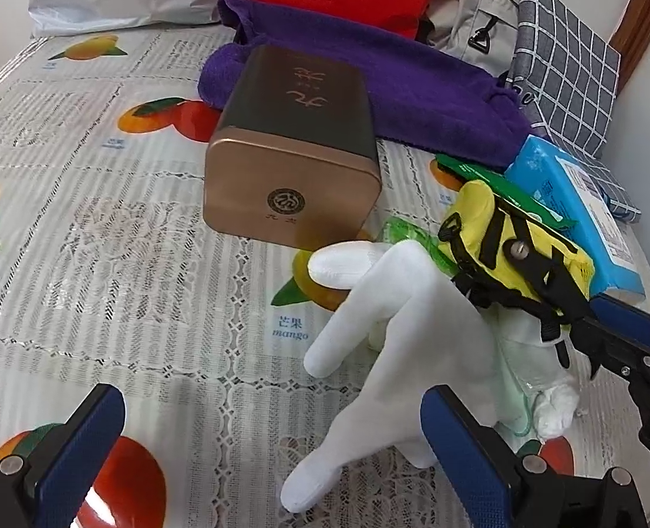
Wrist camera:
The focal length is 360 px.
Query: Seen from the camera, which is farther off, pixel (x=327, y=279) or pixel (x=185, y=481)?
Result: pixel (x=327, y=279)
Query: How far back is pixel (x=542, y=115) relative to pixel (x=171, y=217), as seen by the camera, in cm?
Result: 18
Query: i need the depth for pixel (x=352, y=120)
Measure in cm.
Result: 17
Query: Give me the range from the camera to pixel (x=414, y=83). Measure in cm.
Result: 38
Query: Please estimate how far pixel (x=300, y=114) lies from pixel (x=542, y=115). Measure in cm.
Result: 38
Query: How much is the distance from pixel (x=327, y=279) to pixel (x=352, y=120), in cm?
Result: 8
